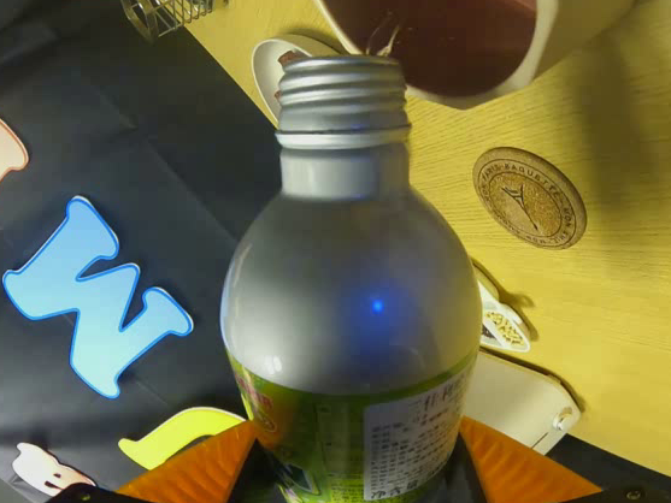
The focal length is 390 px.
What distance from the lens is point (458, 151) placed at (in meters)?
0.281

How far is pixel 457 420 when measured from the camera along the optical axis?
0.325 ft

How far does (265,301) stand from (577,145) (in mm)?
202

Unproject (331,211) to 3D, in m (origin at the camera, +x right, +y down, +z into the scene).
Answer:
(-0.001, -0.010, 0.081)

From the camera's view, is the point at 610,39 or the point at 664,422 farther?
the point at 664,422

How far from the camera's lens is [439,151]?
299 millimetres

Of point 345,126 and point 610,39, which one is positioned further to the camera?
point 610,39

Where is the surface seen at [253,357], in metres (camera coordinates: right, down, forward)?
(-0.018, 0.027, 0.083)

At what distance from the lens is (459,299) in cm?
8.3

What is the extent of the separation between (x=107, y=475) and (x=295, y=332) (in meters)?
0.934

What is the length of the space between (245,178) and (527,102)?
0.509m

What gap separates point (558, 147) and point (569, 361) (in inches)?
12.16

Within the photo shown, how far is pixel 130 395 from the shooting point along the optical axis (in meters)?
0.627

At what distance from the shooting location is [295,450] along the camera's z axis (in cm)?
9.2

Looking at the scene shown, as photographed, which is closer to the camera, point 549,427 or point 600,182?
point 600,182

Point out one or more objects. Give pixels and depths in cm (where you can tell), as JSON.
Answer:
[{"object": "round cork coaster", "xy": [529, 197], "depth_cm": 25.3}, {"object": "white dish", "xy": [284, 63]}, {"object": "silver metal bottle", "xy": [351, 297], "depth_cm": 7.5}]

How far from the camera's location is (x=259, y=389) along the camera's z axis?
8.6cm

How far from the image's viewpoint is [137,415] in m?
0.633
